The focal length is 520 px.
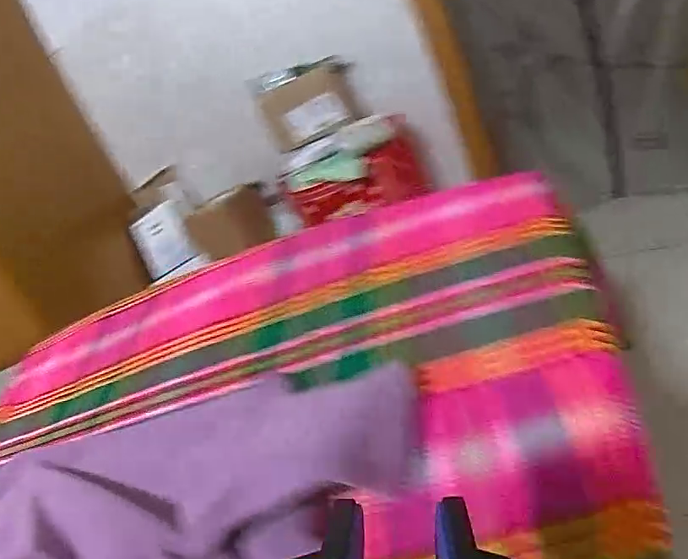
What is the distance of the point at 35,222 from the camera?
1140 millimetres

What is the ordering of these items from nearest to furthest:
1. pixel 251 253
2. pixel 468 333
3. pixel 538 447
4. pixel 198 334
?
pixel 538 447, pixel 468 333, pixel 198 334, pixel 251 253

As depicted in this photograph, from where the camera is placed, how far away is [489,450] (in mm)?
266

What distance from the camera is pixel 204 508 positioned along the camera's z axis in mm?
272

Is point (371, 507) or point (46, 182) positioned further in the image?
point (46, 182)

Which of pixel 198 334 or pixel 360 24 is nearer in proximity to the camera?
pixel 198 334

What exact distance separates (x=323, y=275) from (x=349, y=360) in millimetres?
133

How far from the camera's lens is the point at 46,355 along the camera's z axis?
66.8 centimetres

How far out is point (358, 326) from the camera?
411 mm

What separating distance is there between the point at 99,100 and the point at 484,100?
1.148 metres

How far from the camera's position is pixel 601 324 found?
0.305 meters

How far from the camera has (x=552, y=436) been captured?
25.4 cm

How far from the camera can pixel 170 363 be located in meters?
0.488

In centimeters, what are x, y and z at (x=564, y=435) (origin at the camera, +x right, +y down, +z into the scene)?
(11.8, 8.1, 25.1)

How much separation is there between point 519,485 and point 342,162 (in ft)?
3.141

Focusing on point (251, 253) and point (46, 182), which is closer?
point (251, 253)

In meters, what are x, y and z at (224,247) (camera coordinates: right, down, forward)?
(-0.297, -0.085, 1.276)

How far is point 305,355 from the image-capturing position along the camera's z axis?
407 millimetres

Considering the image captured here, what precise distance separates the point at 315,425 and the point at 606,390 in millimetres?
168

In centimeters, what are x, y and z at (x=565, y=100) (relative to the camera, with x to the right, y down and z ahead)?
(66.3, -58.8, 145.2)

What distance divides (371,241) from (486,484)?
0.301 m

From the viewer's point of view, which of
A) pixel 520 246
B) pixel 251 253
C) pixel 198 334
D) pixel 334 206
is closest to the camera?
pixel 520 246

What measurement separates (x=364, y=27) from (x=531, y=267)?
1.007m
